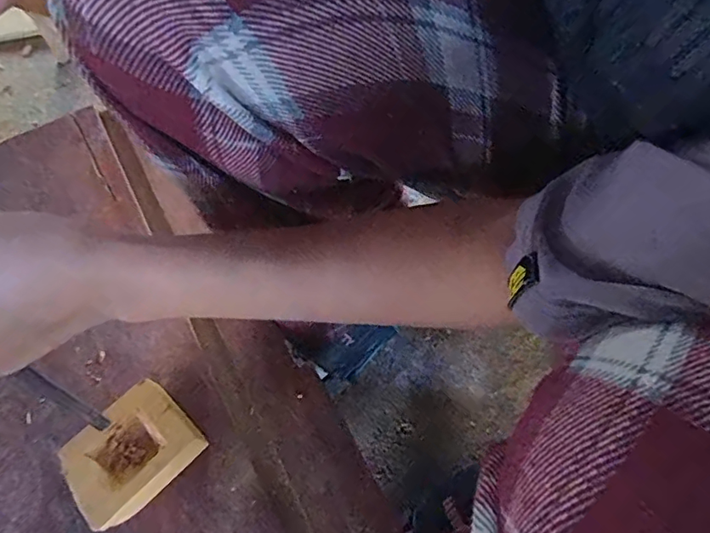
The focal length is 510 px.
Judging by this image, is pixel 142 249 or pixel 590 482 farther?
pixel 142 249

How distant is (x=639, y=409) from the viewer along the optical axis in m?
0.132

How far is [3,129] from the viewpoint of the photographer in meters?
0.822

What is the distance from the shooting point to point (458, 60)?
0.243 m

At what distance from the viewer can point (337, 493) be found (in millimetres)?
366

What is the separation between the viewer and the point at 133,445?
0.365 metres

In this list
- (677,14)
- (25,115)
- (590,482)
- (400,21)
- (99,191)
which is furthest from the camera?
(25,115)

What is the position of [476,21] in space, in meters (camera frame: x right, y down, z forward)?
(0.057, -0.115, 0.242)

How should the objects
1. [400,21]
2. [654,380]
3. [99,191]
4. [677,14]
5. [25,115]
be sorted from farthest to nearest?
[25,115], [99,191], [400,21], [677,14], [654,380]

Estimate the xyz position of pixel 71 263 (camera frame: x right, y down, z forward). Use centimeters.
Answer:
(-13.2, -0.1, 24.1)

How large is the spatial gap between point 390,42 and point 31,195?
436 mm

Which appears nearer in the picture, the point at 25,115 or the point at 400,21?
the point at 400,21

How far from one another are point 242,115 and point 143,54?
4.2cm

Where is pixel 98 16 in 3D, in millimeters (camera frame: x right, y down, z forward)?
(-92, -90, 186)

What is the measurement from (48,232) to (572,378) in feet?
0.786

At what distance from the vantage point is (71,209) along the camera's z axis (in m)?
0.495

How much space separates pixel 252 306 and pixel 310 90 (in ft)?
0.369

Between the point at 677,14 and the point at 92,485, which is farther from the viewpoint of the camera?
the point at 92,485

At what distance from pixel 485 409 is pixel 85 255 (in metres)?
0.449

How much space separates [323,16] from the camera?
196 millimetres

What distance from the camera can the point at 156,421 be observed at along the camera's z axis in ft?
1.194

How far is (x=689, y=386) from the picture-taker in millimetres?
133

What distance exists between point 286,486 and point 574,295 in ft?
0.864
